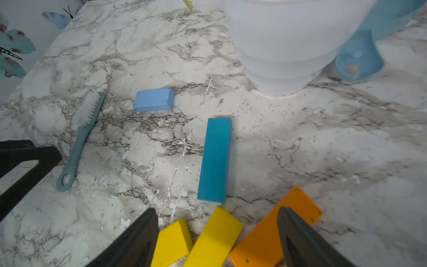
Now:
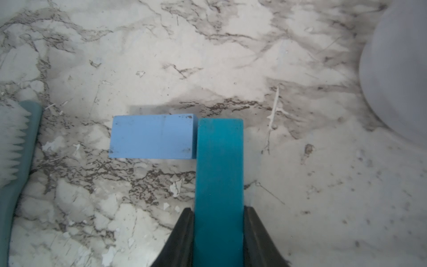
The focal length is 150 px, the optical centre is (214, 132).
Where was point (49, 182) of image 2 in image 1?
[103, 126]
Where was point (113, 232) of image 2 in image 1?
[129, 144]
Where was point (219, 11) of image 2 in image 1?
[190, 48]
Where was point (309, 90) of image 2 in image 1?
[225, 77]
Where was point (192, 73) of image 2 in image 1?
[175, 74]
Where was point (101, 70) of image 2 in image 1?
[134, 77]
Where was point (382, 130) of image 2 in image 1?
[254, 90]
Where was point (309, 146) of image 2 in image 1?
[221, 100]
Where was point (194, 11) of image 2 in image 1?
[179, 48]
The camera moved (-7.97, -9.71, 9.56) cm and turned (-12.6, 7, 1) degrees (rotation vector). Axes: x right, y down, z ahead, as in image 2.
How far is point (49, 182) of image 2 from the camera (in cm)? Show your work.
Match in image 1: (103, 126)
Lens distortion: small
With the camera's turn undone = (103, 126) rotated by (12.6, -7, -1) degrees = (66, 92)
Parallax in y = 92 − 182 = -90 px
Pixels from centre = 92 − 132 = -40 px
Depth = (focal length × move down − pixels from centre × move ahead) ÷ parallax = (150 × (-9.71) − (-40) × 9.56) ÷ (-90) = (-1456.5 − (-382.4)) ÷ (-90) = -1074.1 ÷ (-90) = 11.9 cm
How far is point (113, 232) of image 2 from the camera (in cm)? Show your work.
Match in image 1: (129, 144)
Lens distortion: small, but non-square pixels can throw off triangulation
Depth by eye ≈ 11.0 cm
